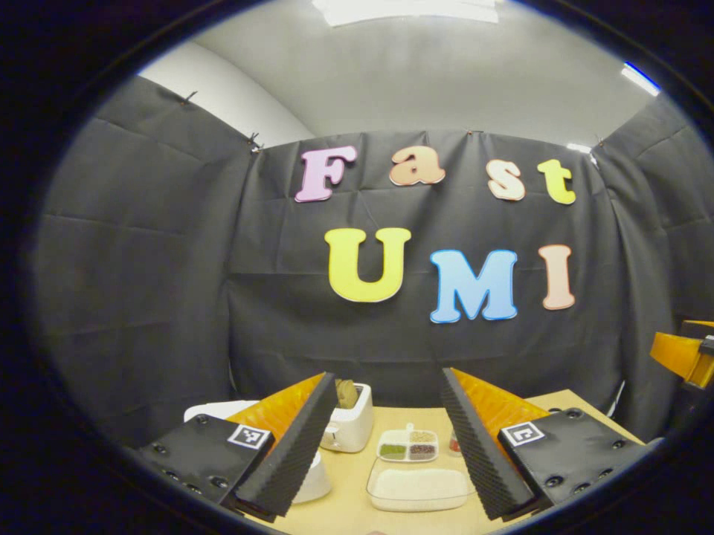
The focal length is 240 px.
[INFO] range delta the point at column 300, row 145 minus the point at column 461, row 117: -73.8 centimetres
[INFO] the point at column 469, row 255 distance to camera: 85.8 centimetres
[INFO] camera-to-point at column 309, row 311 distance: 95.8 centimetres
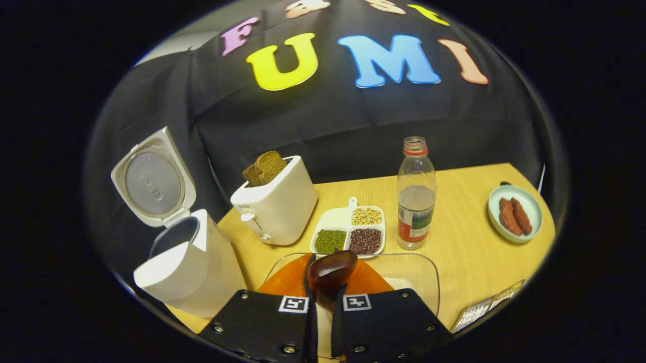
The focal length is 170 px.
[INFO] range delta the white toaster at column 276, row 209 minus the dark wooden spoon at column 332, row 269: 24.8 centimetres
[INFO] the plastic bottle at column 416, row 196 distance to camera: 20.0 centimetres
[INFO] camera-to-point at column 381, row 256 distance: 27.3 centimetres
